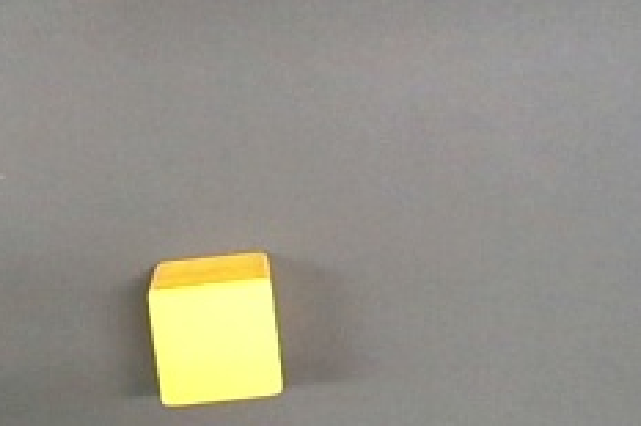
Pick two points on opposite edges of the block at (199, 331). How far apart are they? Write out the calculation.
Actual size ≈ 5.3 cm
Edges: (149, 337), (280, 322)
Apparent size = √((280 - 149)² + (337 - 322)²) = 132 px
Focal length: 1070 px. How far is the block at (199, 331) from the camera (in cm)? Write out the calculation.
Depth = focal length × actual size / apparent size = 1070 × 5.3 / 132 = 43.0 cm
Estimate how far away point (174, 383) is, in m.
0.436
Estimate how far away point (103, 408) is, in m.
0.491
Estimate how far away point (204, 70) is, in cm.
46.7
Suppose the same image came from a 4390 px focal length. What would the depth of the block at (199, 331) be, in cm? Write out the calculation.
Depth = focal length × actual size / apparent size = 4390 × 5.3 / 132 = 176.3 cm
